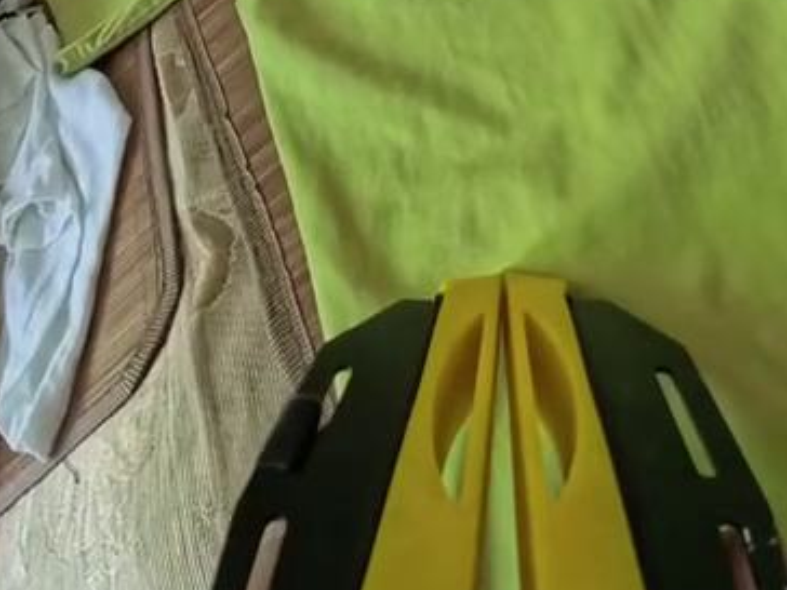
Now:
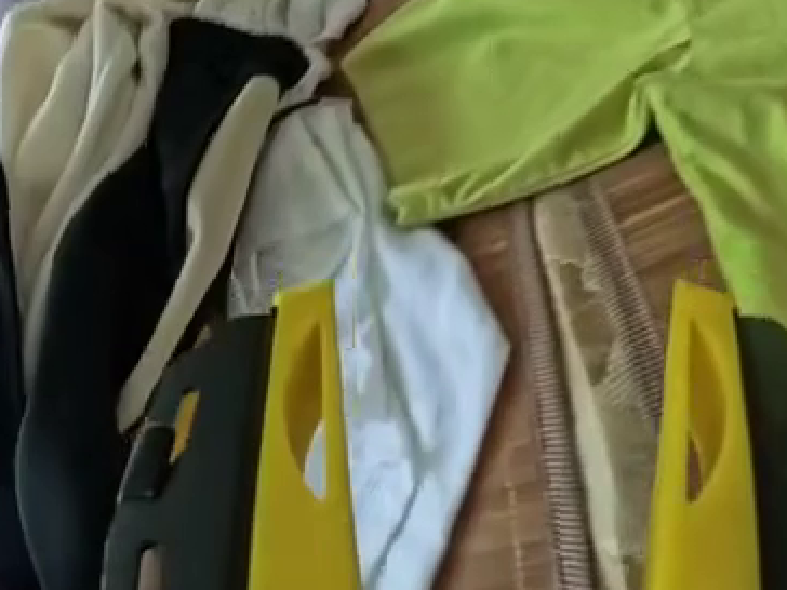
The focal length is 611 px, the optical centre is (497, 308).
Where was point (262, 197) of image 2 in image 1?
out of view
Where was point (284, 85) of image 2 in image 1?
out of view
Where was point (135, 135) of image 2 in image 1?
out of view
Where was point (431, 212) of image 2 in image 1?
[84, 57]
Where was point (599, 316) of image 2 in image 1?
[181, 80]
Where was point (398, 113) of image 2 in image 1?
[75, 7]
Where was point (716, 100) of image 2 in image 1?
out of view
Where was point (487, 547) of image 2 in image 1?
[123, 247]
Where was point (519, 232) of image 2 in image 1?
[141, 50]
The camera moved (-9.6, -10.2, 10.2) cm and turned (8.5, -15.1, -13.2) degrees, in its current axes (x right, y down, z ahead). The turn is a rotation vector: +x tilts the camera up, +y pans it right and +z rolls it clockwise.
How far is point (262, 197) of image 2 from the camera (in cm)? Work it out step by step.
Same point in image 1: out of view, so can't triangulate
Estimated depth ≈ 30.5 cm
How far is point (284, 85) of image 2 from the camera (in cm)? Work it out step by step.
Same point in image 1: out of view, so can't triangulate
Estimated depth ≈ 33.0 cm
